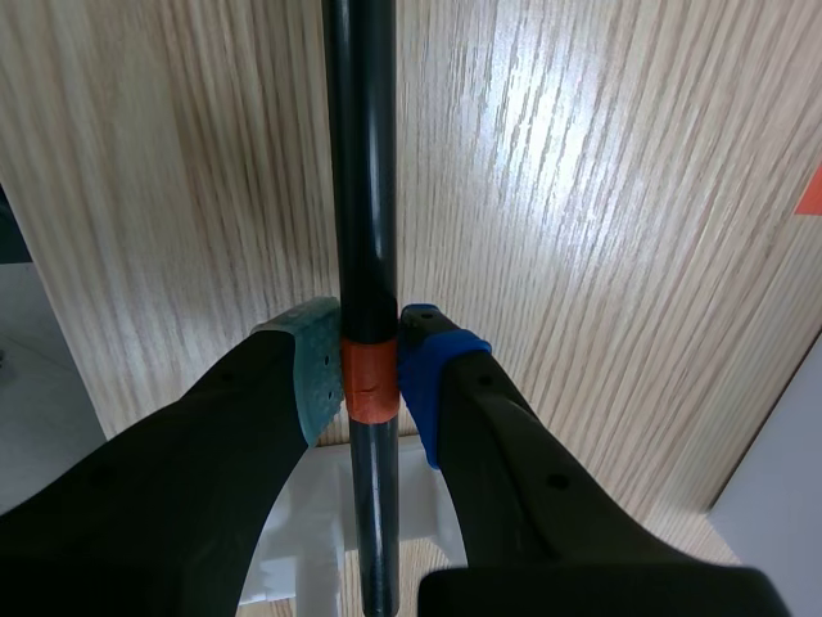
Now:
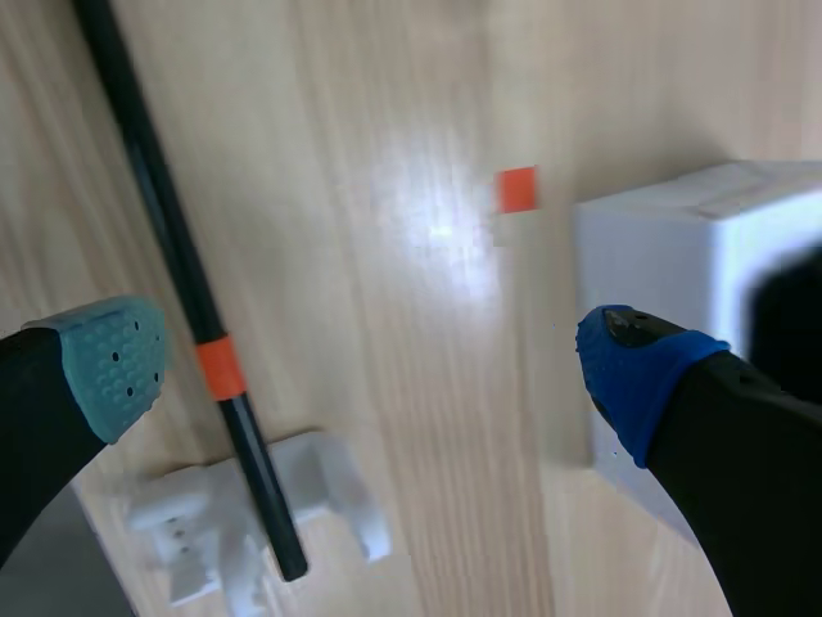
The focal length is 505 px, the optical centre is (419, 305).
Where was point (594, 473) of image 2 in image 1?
[705, 517]
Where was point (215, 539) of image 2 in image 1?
[290, 570]
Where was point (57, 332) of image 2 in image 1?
on the gripper
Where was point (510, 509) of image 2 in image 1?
hidden
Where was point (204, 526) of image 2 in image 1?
[279, 550]
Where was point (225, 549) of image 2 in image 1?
[306, 598]
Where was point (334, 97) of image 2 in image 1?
out of view
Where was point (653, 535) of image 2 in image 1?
hidden
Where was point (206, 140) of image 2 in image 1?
out of view
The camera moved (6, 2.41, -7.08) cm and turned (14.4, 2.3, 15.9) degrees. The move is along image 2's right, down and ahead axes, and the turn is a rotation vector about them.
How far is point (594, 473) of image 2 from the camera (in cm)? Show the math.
In image 1: (705, 517)
Lens distortion: small
Corrected for the turn = (705, 517) rotated by (-14.4, -2.3, -15.9) degrees = (783, 578)
Disparity in x = 783 - 594 = 189 px
Pixels from centre = 783 - 419 = 364 px
Depth = (focal length × move right - pixels from centre × move ahead) / disparity = (505 × 6 - 364 × (-7.08)) / 189 = (3030 - (-2577.12)) / 189 = 5607.12 / 189 = 29.7 cm
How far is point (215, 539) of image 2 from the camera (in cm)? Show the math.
In image 1: (290, 570)
Lens distortion: small
Corrected for the turn = (290, 570) rotated by (-14.4, -2.3, -15.9) degrees = (354, 800)
Disparity in y = 800 - 539 = 261 px
Pixels from centre = 800 - 305 = 495 px
Depth = (focal length × move down - pixels from centre × move ahead) / disparity = (505 × 2.41 - 495 × (-7.08)) / 261 = (1217.05 - (-3504.6)) / 261 = 4721.65 / 261 = 18.1 cm
